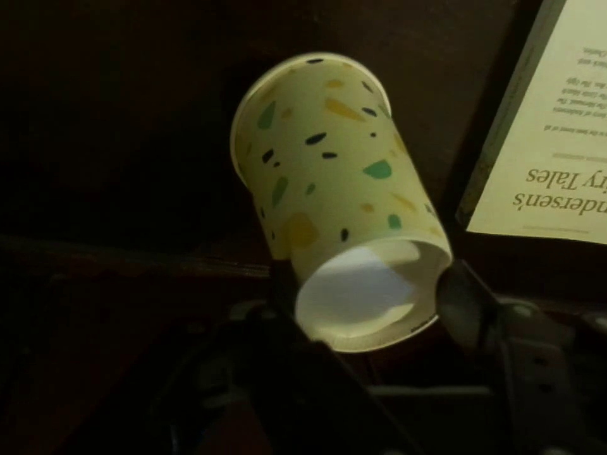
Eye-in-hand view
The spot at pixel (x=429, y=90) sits 27.0 cm from the camera.
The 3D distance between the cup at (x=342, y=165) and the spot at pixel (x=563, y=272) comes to 28.0 cm.
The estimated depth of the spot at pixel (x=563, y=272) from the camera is 36.8 cm.
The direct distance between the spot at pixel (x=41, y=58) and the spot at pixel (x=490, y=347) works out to 23.4 cm.
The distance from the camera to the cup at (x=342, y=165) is 16.8 cm.
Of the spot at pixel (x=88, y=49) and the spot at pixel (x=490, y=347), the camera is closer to the spot at pixel (x=490, y=347).
